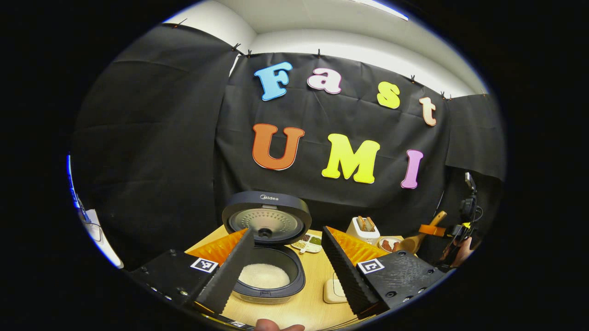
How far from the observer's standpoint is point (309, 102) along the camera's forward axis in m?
0.830

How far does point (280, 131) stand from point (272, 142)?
3.49 inches

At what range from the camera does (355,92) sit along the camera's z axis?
0.777 m

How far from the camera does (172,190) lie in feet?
1.984

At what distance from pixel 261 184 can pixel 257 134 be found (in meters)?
0.354

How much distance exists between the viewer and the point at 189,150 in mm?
684

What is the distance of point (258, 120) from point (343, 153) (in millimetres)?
577

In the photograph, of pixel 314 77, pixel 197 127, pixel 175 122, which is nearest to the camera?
pixel 175 122

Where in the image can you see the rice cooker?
(269, 280)

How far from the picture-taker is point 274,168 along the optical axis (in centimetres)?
87.8

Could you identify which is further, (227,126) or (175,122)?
(227,126)

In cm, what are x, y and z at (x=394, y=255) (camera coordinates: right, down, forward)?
(6.8, 6.8, 6.3)

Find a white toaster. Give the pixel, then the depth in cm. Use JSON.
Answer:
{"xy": [363, 229], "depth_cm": 54.5}

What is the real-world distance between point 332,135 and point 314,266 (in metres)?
0.780

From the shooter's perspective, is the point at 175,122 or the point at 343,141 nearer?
the point at 175,122

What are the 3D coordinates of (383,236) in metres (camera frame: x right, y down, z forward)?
(0.555, 0.487, 0.687)

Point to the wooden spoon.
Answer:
(414, 241)

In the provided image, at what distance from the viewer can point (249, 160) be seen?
2.888 feet

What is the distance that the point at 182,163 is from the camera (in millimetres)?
653

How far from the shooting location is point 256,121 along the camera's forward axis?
867mm
